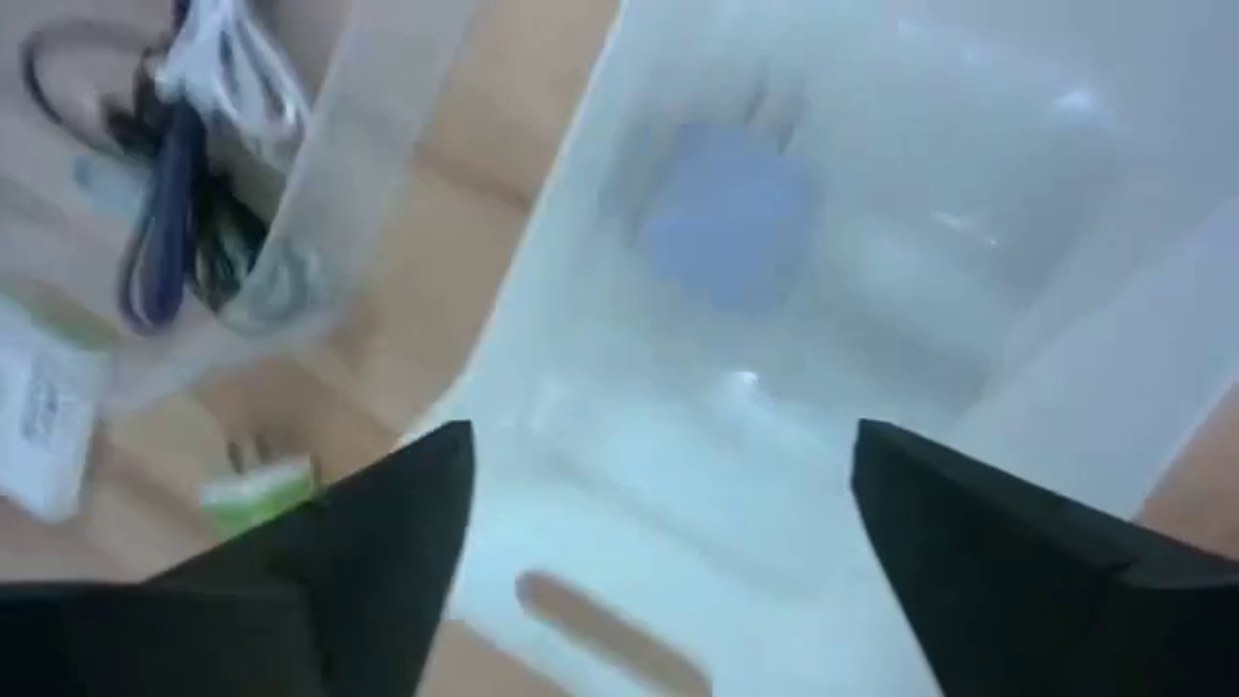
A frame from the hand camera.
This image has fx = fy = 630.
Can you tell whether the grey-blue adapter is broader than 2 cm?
yes

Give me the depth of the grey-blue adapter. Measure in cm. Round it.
It's about 21 cm away.

